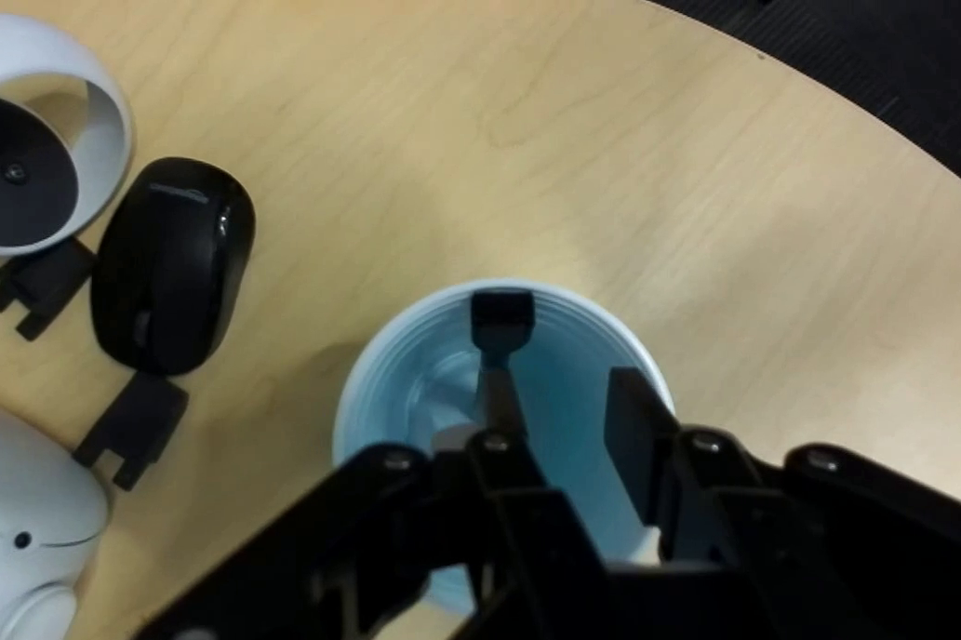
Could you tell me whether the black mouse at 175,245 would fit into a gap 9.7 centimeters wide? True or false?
true
